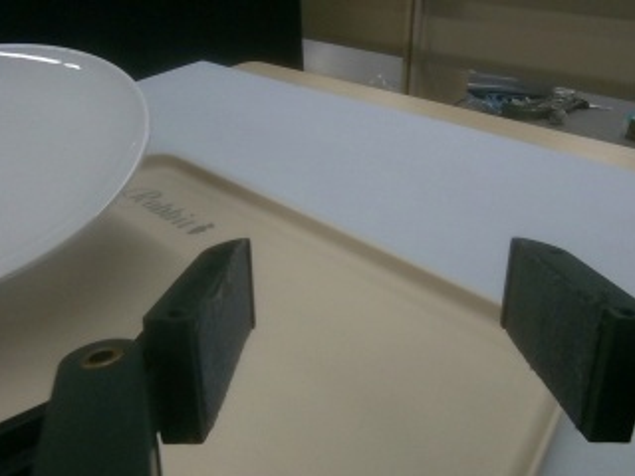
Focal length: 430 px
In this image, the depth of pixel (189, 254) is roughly 0.302 m.
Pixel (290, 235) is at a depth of 0.311 m.
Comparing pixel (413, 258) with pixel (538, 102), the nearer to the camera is pixel (413, 258).
